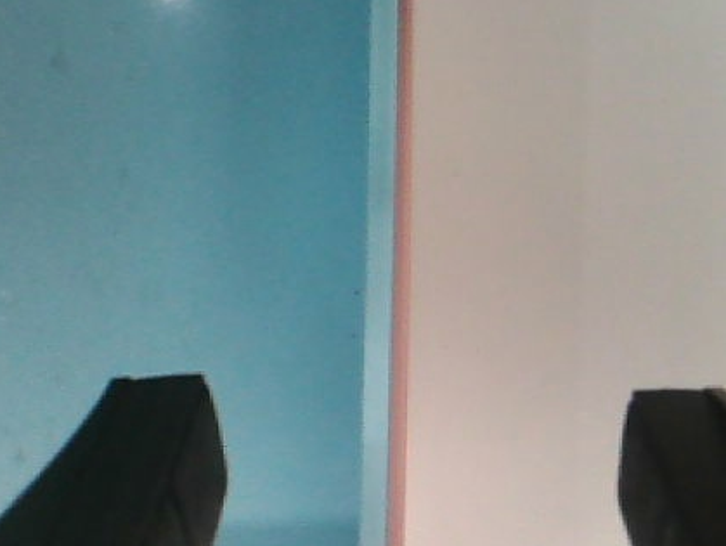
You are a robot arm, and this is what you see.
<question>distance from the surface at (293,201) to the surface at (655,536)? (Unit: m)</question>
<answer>My estimate is 0.173 meters.</answer>
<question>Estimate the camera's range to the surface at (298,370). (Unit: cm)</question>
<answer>26.1 centimeters or so.</answer>
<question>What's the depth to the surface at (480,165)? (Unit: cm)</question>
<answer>26.3 centimeters from the camera.</answer>
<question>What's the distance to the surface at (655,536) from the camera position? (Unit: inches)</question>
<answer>It's about 3.9 inches away.</answer>
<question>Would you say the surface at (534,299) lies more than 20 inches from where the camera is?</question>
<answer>No</answer>
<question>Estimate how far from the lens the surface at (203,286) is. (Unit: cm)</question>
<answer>Maybe 26.0 centimeters.</answer>
